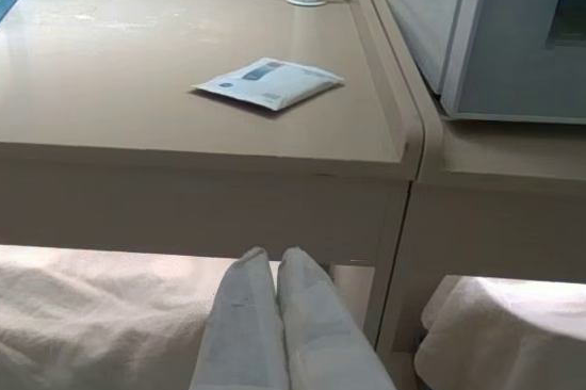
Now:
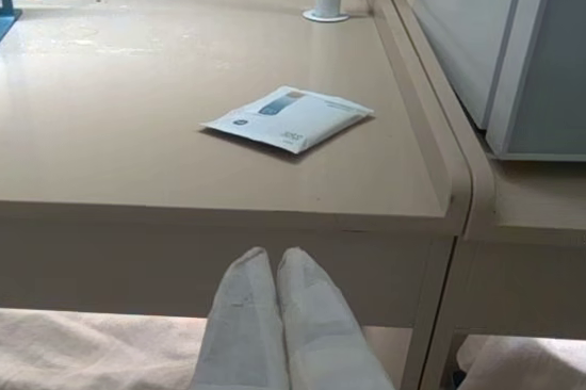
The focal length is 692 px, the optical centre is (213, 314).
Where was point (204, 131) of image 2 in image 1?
[193, 92]
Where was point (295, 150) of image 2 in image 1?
[274, 108]
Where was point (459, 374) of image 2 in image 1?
[423, 331]
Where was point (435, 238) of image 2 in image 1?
[392, 182]
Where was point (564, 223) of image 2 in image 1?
[502, 171]
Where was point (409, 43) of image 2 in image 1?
[379, 23]
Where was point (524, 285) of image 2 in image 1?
[470, 227]
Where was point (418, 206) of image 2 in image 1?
[378, 154]
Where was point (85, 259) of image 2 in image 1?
[87, 198]
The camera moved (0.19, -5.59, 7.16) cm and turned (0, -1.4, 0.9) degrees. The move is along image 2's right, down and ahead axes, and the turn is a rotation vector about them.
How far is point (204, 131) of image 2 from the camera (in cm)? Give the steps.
Same point in image 1: (193, 92)
Lens distortion: small
With the camera's turn undone = (193, 92) rotated by (0, 1.4, -0.9) degrees = (206, 92)
Disparity in y = 92 − 131 = -39 px
Pixels from centre = 92 − 314 = -222 px
Depth = (focal length × move down − pixels from centre × move ahead) / disparity = (692 × (-5.59) − (-222) × 7.16) / (-39) = (-3868.28 − (-1589.52)) / (-39) = -2278.76 / (-39) = 58.4 cm
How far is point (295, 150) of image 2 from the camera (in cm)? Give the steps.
Same point in image 1: (274, 108)
Lens distortion: small
With the camera's turn undone = (274, 108) rotated by (0, 1.4, -0.9) degrees = (288, 106)
Disparity in y = 106 − 150 = -44 px
Pixels from centre = 106 − 314 = -208 px
Depth = (focal length × move down − pixels from centre × move ahead) / disparity = (692 × (-5.59) − (-208) × 7.16) / (-44) = (-3868.28 − (-1489.28)) / (-44) = -2379 / (-44) = 54.1 cm
